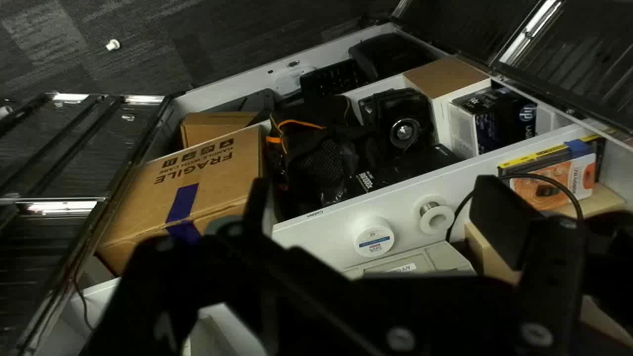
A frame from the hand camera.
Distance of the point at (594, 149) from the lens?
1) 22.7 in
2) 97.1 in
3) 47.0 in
1
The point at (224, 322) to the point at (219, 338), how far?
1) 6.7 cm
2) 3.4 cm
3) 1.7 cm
2
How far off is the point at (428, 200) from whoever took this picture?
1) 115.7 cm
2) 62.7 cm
2
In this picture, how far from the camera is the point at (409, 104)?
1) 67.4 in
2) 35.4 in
2
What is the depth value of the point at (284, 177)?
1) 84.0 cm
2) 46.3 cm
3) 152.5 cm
1
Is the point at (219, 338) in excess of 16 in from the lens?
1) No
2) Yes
2
